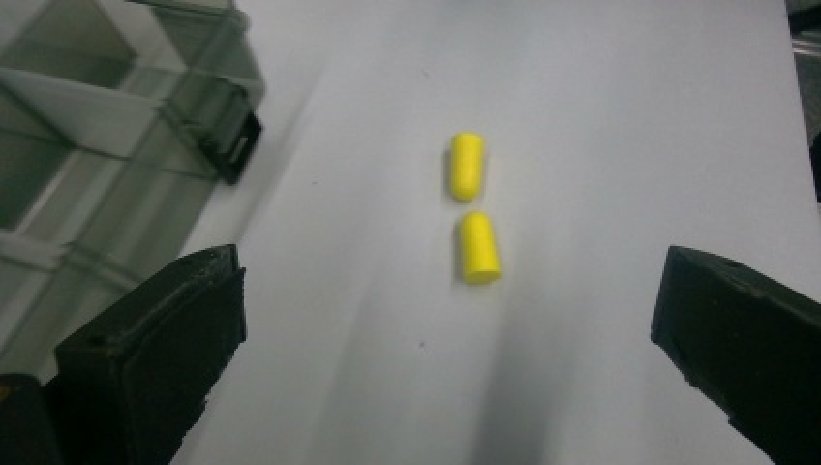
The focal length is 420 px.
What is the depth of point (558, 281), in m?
0.15
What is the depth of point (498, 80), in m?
0.18
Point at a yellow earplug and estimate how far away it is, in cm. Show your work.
Pixel: (481, 256)
Opposite edges: (476, 211), (483, 283)
Apparent span = √((483 - 476)² + (283 - 211)²) = 72 px
Actual span ≈ 2.5 cm
Depth = focal length · actual span / apparent span = 420 · 2.5 / 72 = 14.6 cm
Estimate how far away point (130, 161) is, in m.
0.12
